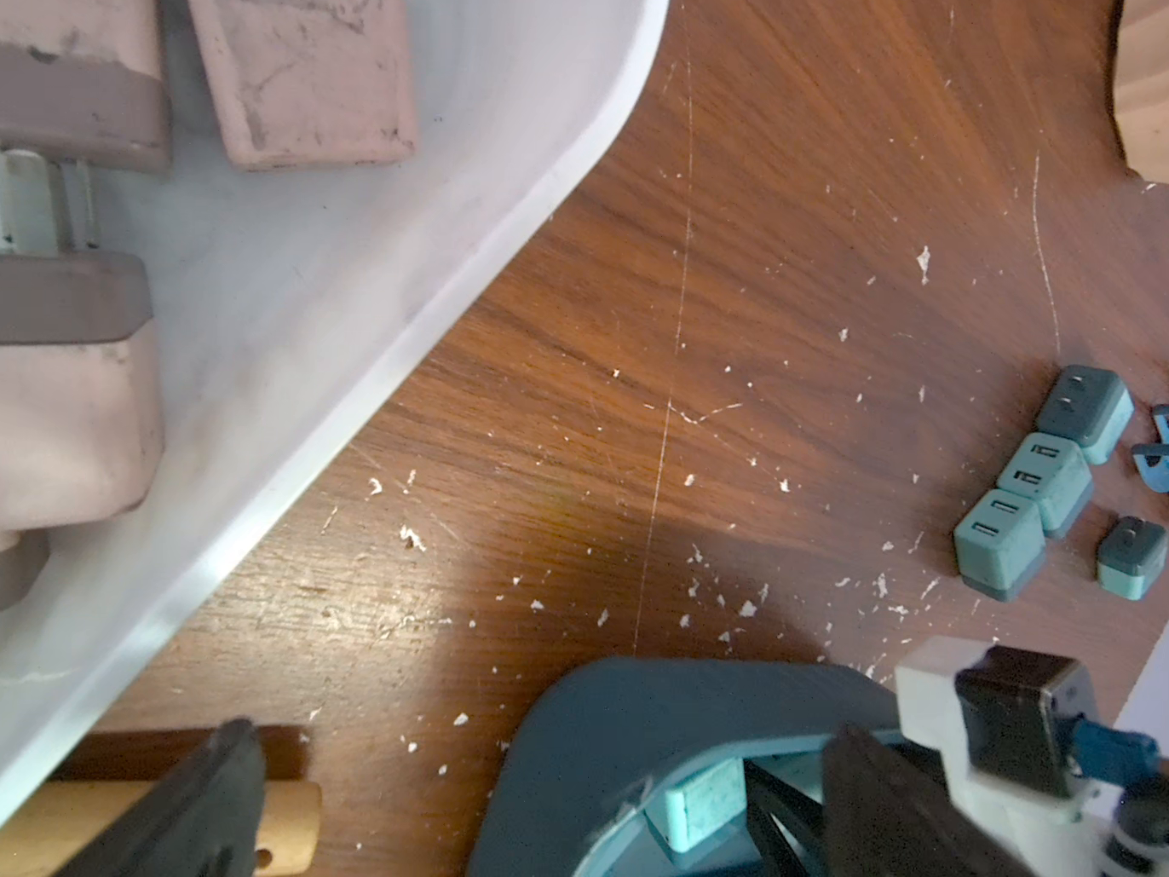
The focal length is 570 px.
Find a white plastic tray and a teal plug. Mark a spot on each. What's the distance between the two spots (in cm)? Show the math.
White plastic tray: pixel (259, 346), depth ≈ 14.3 cm
Teal plug: pixel (1049, 474), depth ≈ 31.8 cm
Difference across the image ≈ 35.8 cm
Depth difference = 31.8 − 14.3 = 17.5 cm
Distance = √(difference across the image² + depth difference²) = √(35.8² + 17.5²) = 39.8 cm
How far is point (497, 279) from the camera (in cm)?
17.3
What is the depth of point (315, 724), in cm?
18.3
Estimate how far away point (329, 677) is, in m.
0.181
